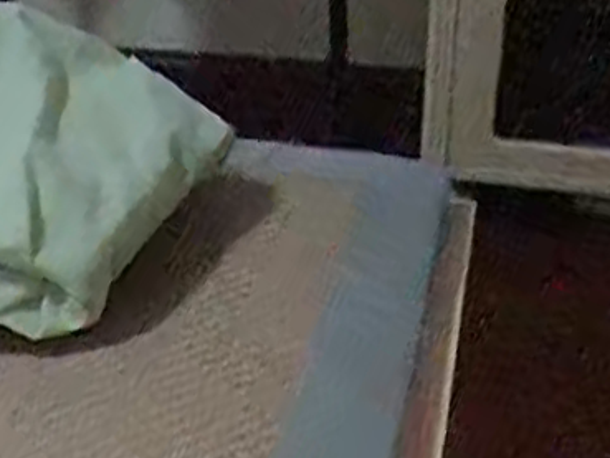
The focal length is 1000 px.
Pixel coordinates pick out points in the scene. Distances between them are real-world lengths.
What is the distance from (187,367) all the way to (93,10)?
123.4 cm

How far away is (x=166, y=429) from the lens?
0.497 metres

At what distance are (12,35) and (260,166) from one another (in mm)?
187

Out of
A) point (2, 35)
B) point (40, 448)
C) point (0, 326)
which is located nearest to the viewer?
point (40, 448)

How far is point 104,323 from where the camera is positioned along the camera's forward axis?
556 mm

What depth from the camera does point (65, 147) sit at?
577 mm

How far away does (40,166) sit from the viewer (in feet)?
1.828

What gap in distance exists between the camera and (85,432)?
19.41 inches

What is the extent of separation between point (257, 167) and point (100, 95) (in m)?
0.132

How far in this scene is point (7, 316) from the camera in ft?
1.783

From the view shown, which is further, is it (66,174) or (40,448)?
(66,174)

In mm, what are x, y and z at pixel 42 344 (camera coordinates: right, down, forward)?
(-150, 66, 558)

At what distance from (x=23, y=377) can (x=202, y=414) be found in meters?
0.109

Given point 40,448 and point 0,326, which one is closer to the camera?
point 40,448

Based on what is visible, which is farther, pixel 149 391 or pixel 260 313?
pixel 260 313

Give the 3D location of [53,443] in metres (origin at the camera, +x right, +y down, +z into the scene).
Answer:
(-0.125, 0.107, 0.488)

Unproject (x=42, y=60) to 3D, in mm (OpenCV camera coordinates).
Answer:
(-161, -103, 598)

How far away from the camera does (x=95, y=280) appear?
0.534m

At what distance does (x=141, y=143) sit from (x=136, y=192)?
0.041 metres

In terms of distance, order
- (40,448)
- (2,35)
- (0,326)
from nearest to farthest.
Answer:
(40,448), (0,326), (2,35)

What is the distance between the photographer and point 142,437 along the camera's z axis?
1.614 feet

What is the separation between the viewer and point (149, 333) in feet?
1.818

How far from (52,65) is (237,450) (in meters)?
0.270
